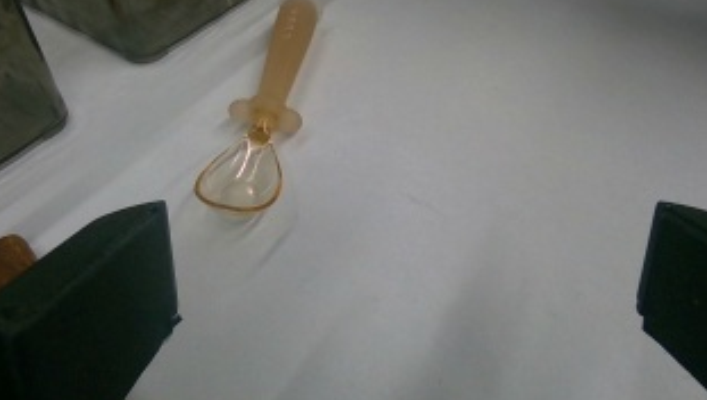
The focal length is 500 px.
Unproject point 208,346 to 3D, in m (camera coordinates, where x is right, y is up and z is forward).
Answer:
(-0.041, -0.041, 0.139)

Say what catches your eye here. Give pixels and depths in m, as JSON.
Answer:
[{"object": "spoon", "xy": [260, 112], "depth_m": 0.188}]

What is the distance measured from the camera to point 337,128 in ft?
0.654

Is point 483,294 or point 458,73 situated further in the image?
point 458,73

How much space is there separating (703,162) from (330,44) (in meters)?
0.173

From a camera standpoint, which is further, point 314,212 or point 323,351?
point 314,212

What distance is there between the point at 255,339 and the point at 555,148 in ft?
0.466

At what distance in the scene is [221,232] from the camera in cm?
16.3

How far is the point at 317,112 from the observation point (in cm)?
20.5

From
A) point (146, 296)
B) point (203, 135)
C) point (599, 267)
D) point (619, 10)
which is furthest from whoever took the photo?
point (619, 10)

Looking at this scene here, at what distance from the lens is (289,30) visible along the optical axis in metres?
0.216

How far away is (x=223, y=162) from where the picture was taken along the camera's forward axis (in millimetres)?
182

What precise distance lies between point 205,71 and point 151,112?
32 millimetres

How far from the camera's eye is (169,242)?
8.6 cm

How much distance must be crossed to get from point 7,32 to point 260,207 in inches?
3.64

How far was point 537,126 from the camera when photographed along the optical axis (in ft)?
0.695

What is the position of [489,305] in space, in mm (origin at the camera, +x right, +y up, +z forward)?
(43, -33, 155)

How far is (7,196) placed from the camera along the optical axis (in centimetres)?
16.5
